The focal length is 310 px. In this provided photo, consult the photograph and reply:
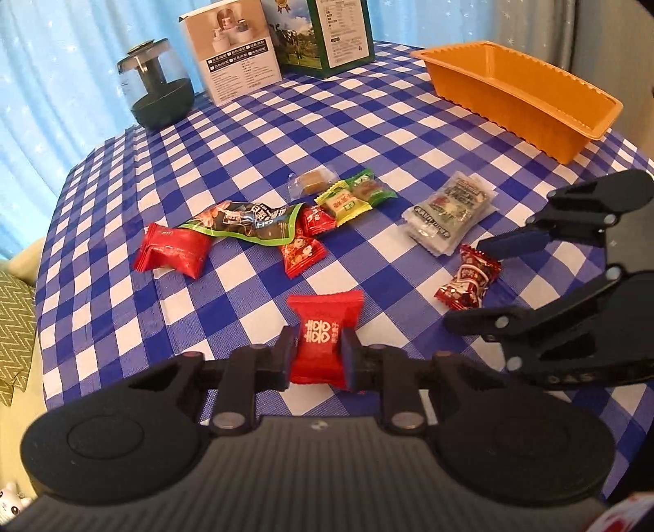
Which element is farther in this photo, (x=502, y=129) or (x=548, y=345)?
(x=502, y=129)

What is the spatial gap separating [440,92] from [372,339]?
363 millimetres

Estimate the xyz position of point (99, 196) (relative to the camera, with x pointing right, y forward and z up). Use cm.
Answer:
(-33.2, 37.0, 9.5)

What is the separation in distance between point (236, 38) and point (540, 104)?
0.511 m

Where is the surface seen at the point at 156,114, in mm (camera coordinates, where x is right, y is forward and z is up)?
(-289, 447, 258)

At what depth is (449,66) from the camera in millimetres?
294

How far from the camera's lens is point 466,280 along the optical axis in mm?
183

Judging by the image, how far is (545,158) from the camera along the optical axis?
0.864 feet

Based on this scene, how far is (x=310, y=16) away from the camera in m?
0.369

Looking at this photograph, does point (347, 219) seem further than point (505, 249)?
Yes

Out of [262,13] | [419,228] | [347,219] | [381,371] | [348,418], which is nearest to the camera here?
[348,418]

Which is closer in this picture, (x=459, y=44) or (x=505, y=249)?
(x=505, y=249)

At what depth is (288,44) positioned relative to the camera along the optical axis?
0.462m

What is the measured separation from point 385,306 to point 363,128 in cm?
23.4

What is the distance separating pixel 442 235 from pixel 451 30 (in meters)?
0.942

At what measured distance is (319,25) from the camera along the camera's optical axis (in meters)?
0.388

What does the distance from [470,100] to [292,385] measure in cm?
38.3

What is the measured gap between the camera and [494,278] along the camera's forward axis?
0.189 metres

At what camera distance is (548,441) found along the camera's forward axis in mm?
41

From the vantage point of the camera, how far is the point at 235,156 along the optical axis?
342mm

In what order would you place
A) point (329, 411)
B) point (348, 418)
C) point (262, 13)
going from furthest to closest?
point (262, 13) > point (329, 411) > point (348, 418)

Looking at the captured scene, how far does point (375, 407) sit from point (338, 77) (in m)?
0.499

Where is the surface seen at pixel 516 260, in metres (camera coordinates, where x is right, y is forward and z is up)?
(0.152, 0.198, -0.001)
